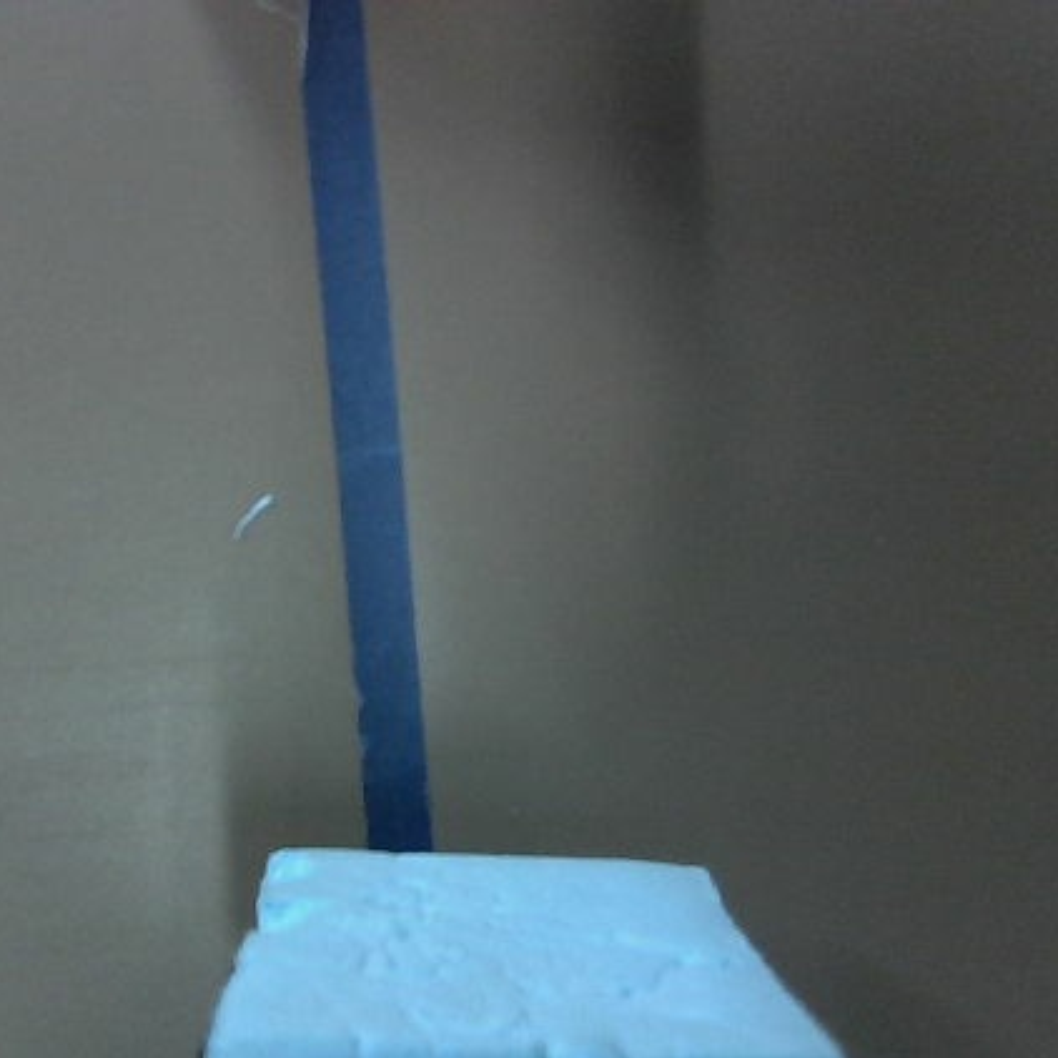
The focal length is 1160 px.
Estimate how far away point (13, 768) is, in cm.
17.9
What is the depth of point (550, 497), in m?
0.174
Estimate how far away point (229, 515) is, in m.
0.175
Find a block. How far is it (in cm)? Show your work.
Location: (447, 1029)
Edge pixels: (211, 1026), (818, 1026)
Span in pixels = 818 - 211 = 607 px
Physical span: about 5.7 cm
Depth = focal length * physical span / span in pixels = 1160 * 5.7 / 607 = 10.9 cm
